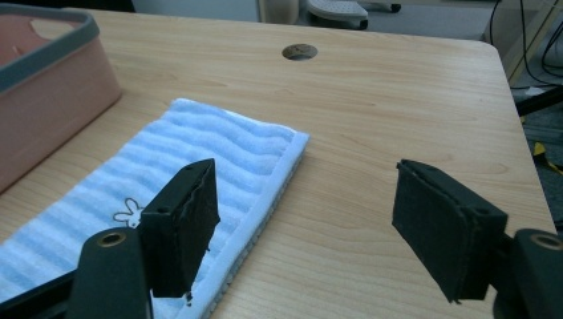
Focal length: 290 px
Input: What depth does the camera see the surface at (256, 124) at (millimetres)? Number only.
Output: 263
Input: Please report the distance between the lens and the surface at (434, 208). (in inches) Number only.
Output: 3.0
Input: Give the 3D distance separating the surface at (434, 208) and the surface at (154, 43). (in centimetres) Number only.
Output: 48.0
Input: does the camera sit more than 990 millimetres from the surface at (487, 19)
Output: Yep.
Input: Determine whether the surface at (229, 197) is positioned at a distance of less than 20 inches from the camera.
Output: Yep.
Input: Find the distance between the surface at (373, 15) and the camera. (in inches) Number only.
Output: 70.7
